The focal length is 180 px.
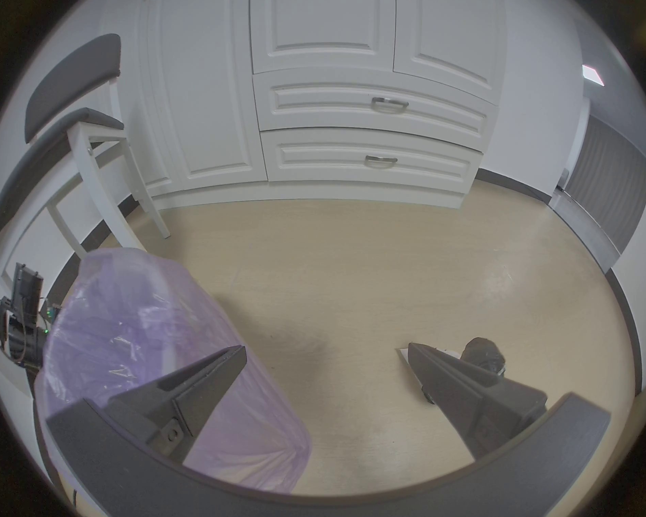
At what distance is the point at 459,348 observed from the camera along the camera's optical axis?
27.2 centimetres

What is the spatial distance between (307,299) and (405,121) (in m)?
0.582

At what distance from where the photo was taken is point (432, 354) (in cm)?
7.1

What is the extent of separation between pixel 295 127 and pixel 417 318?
2.020ft

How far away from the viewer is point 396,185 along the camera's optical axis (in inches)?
23.67

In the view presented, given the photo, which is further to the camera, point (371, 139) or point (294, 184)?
point (294, 184)

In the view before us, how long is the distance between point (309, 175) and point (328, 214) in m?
0.161

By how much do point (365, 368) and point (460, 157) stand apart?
2.364 feet

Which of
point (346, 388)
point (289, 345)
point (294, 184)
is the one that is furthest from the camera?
point (294, 184)

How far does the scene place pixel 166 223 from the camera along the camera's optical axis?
602 mm

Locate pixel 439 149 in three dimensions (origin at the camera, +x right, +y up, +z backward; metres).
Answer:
(0.394, 0.370, -0.475)

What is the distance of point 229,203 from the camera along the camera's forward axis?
0.681 meters

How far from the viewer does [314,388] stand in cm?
24.8

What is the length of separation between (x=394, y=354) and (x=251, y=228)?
0.527 m

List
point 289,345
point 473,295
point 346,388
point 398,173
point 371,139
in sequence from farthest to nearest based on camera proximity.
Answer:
point 398,173 → point 371,139 → point 473,295 → point 289,345 → point 346,388

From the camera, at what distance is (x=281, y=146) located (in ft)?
1.691

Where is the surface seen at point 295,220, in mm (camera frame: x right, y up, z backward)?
(-90, 126, -573)

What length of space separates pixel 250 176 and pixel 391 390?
0.738 m

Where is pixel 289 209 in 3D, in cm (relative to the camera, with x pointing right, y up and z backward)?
(-12.2, 17.9, -62.5)

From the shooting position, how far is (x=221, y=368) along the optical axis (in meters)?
0.064

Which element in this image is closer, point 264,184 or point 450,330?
point 450,330

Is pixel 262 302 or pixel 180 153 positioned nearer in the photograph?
pixel 262 302

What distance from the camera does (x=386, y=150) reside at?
1.660ft
